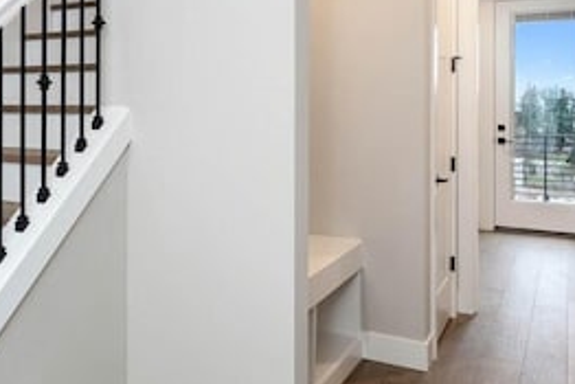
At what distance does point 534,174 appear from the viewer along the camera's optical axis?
8086 millimetres

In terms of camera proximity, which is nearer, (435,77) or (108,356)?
(108,356)

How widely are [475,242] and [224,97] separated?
312 cm

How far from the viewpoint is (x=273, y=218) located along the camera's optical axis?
2262 millimetres

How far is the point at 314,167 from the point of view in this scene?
3.97 meters

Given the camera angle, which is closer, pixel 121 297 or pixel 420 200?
pixel 121 297

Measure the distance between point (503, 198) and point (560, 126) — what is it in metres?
0.92

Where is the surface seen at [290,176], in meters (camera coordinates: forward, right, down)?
(2.22, 0.00, -0.05)

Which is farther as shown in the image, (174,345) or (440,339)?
(440,339)

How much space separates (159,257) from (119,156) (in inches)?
14.6

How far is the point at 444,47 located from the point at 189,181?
2385 millimetres

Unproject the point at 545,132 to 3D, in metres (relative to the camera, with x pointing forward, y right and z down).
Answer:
(8.01, 2.56, -0.66)

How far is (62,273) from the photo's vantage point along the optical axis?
2.16 meters

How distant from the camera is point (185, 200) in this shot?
93.3 inches

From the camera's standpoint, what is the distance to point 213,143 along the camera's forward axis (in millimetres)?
2304

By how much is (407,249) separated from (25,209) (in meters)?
2.23

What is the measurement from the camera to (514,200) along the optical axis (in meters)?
8.11

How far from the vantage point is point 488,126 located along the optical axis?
7.99m

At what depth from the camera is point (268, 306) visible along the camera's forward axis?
7.56ft

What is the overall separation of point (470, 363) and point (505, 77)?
465 centimetres

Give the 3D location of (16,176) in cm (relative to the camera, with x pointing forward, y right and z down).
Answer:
(238, -95, -4)
